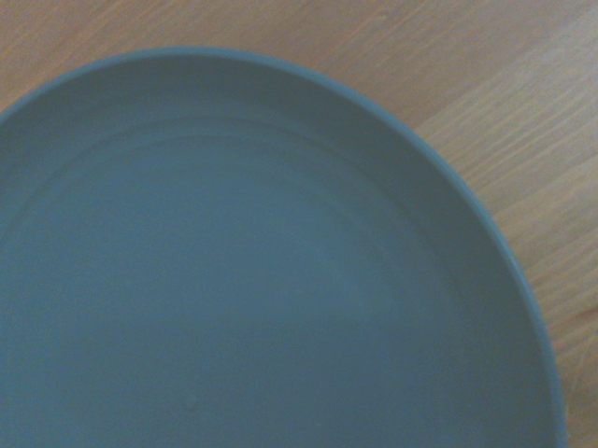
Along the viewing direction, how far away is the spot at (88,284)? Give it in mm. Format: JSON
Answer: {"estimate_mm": 179}
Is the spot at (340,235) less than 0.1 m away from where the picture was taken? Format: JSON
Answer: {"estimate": false}
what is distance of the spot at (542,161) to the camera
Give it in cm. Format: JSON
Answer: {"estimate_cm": 14.3}
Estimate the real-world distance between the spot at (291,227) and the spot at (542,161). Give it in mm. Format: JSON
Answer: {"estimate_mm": 68}
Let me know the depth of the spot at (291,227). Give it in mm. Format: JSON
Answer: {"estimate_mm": 162}
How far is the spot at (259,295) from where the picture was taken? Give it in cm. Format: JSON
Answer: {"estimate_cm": 16.4}
